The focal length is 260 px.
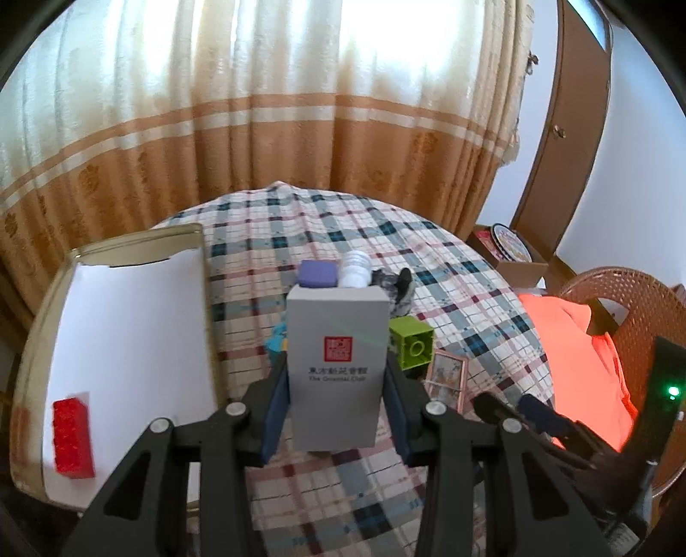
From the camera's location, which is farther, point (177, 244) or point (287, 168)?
point (287, 168)

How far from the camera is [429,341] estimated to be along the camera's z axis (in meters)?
0.201

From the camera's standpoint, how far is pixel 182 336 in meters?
0.205

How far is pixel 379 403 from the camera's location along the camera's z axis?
106 millimetres

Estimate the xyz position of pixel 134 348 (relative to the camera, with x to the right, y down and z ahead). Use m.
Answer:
(-0.183, 0.051, 0.184)

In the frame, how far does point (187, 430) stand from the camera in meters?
0.067

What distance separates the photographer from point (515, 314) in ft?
0.884

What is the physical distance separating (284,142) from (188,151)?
22.1cm

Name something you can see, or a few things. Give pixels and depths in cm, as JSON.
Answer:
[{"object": "curtain", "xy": [257, 107], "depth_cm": 43.6}, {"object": "plaid table", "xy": [450, 274], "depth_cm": 31.1}, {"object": "white bottle", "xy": [356, 268], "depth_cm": 26.1}, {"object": "purple block", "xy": [318, 274], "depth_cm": 27.1}, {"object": "green brick", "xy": [412, 348], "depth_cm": 19.7}, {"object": "red seal", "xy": [338, 349], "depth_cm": 10.1}]

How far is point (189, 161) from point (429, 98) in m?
0.676

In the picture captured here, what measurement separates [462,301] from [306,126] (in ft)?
1.574

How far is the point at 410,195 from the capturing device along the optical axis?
81.3 cm

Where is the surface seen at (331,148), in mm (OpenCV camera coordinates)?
(-9, -330, 531)

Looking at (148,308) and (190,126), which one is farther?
(190,126)

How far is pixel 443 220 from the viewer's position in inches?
31.35

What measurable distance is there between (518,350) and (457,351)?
7.7 cm

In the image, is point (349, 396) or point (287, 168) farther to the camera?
point (287, 168)

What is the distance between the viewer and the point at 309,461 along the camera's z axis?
15.6cm
